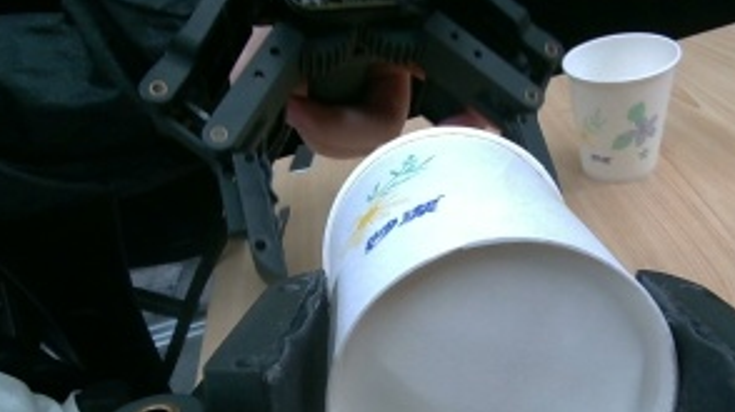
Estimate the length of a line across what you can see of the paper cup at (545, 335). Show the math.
Actual size ≈ 4.9 cm
Endpoints: (333, 342), (668, 332)
Apparent size = sqrt((668 - 333)^2 + (342 - 332)^2) = 335 px
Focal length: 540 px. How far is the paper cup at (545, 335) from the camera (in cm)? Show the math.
Depth = focal length * actual size / apparent size = 540 * 4.9 / 335 = 7.9 cm
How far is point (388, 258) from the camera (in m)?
0.08
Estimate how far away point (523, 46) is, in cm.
19.0
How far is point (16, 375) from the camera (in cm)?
35.2
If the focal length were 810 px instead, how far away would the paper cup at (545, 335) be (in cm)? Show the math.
Depth = focal length * actual size / apparent size = 810 * 4.9 / 335 = 11.8 cm
